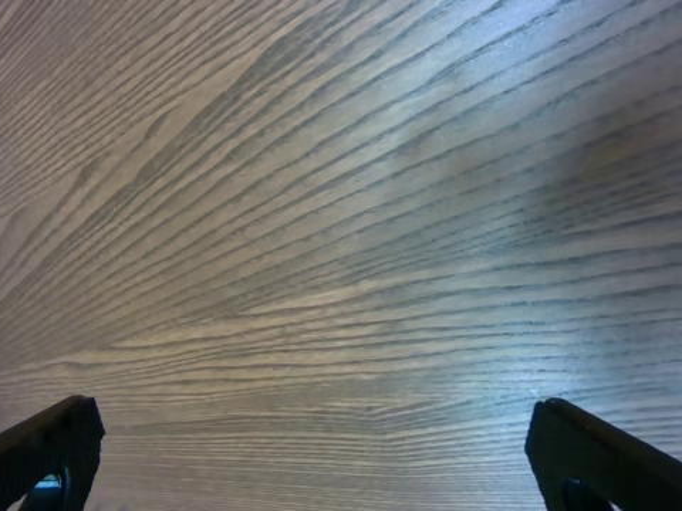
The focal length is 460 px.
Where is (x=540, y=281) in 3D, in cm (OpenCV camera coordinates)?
(8.3, 1.1, 19.8)

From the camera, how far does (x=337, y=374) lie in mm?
262

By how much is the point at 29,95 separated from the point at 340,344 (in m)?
0.249

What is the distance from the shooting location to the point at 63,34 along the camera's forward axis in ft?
0.817

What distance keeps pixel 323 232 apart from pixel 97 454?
0.155m

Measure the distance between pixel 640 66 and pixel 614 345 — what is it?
10.8 centimetres

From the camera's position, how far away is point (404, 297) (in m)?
0.227

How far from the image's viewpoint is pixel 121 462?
0.405m

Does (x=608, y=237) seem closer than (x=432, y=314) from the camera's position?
Yes

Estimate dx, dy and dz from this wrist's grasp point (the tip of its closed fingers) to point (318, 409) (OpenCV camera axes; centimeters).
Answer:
(-0.8, 5.9, 18.3)

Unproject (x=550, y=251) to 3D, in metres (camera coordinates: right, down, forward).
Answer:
(0.085, -0.001, 0.192)

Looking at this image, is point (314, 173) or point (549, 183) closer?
point (549, 183)

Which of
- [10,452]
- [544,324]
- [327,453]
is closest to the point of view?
[10,452]

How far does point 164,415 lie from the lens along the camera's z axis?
1.144ft

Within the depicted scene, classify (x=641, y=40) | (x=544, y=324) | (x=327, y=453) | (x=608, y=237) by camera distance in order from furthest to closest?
(x=327, y=453) > (x=544, y=324) > (x=608, y=237) > (x=641, y=40)

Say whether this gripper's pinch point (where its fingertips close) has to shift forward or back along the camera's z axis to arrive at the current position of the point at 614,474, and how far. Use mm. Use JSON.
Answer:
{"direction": "back", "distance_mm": 23}

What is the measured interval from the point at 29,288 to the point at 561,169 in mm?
389

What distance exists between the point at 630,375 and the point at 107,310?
31.9cm

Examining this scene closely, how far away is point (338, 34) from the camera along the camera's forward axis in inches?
7.55

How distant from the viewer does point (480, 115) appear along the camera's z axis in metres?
0.183

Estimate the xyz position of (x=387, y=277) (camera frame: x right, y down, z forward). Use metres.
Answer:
(0.022, 0.011, 0.226)

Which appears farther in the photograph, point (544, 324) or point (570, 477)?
point (544, 324)

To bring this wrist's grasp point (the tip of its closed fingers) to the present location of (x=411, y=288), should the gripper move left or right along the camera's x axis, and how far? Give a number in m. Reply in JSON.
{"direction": "right", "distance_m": 0.039}

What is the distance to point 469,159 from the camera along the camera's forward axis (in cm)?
19.1

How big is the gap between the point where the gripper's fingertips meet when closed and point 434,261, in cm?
13.2

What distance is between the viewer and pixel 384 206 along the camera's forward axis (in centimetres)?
21.3

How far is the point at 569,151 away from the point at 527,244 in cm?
4.0
